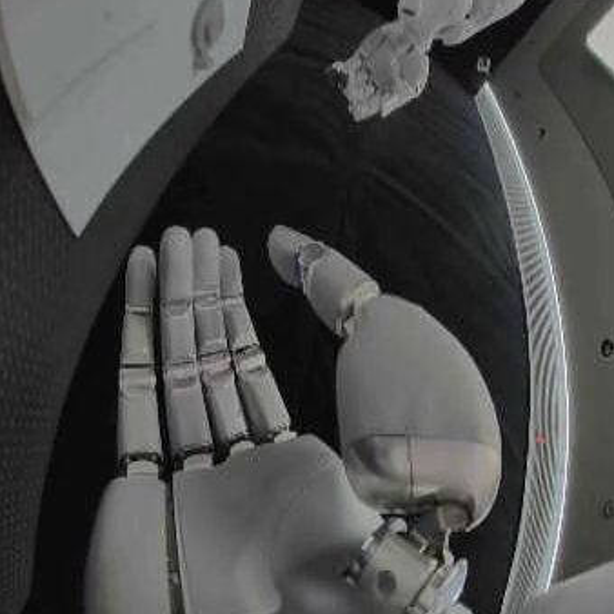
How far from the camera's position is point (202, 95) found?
309 mm

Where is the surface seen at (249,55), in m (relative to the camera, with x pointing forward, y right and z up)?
(0.392, -0.115, 0.417)

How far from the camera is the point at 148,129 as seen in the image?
218 mm

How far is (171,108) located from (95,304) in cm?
22.7

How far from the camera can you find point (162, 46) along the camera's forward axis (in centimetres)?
16.6

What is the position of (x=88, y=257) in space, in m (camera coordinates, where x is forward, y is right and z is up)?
(0.205, -0.246, 0.044)

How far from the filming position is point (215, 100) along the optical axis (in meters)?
0.361

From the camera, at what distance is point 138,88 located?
0.167 meters

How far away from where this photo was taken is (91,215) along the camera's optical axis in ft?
0.602

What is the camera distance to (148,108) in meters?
0.198

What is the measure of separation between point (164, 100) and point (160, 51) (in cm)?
5.8

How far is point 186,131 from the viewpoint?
1.038 ft

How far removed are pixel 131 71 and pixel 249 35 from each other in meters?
0.315

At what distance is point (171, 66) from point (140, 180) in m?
0.125

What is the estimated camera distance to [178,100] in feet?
0.818

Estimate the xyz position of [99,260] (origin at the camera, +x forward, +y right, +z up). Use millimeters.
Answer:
(230, -253, 44)

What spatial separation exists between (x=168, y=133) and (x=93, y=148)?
14.7 cm
